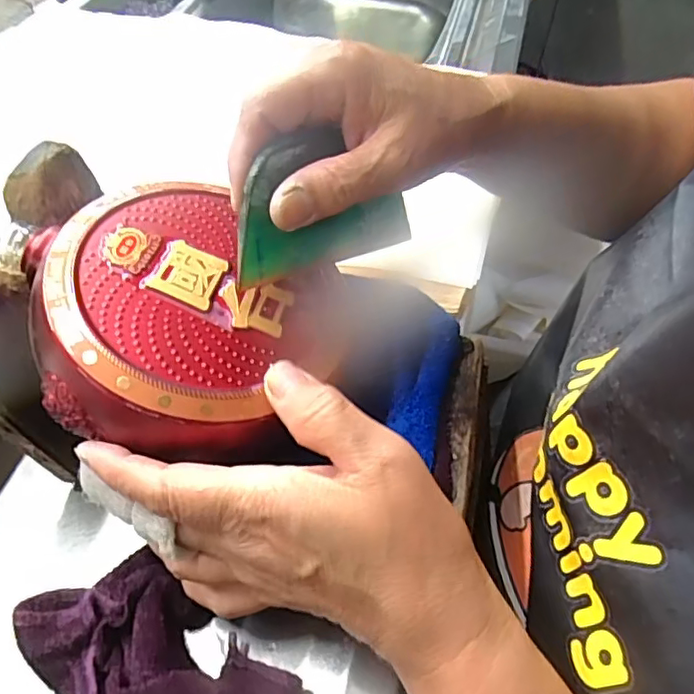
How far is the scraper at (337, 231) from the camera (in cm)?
26.6
